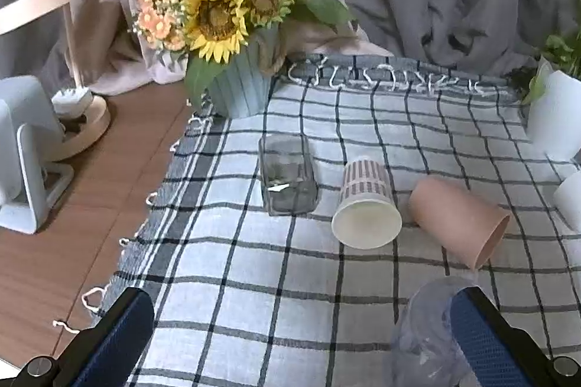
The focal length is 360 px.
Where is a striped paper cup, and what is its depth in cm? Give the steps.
Position in the image: (365, 197)
Edges: (340, 198), (399, 213)
Span in the image = √((399 - 340)² + (213 - 198)²) = 61 px
Actual span ≈ 6.4 cm
Distance from the camera = focal length · actual span / span in the image = 360 · 6.4 / 61 = 37.8 cm
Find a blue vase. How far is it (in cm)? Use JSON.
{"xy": [242, 81], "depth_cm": 54.2}
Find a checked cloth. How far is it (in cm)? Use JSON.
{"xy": [247, 318], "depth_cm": 34.0}
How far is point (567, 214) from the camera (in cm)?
40.0
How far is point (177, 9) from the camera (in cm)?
38.9
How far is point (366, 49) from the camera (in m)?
0.67
